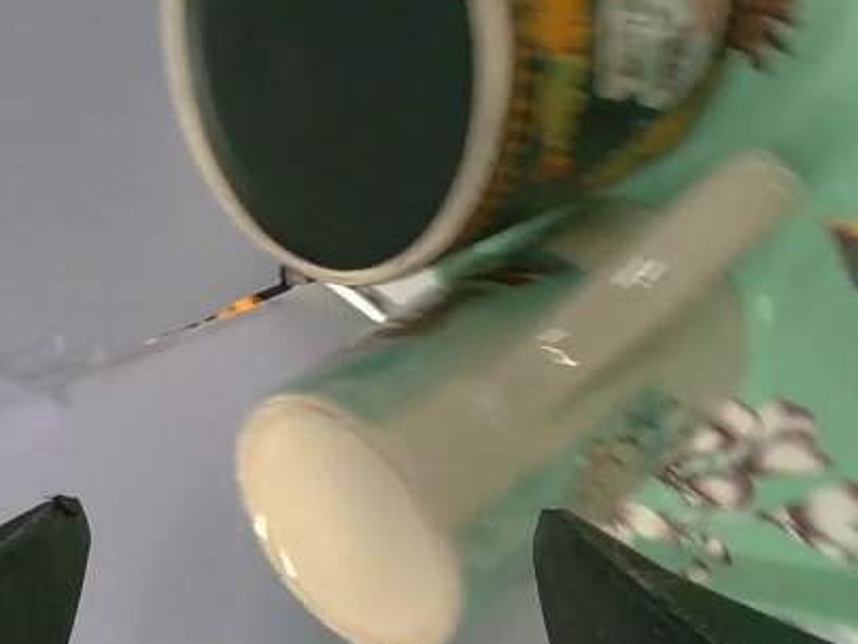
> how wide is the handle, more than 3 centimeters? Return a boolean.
false
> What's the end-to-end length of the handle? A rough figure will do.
9 centimeters
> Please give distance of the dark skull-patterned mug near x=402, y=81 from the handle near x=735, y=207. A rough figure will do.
8 centimeters
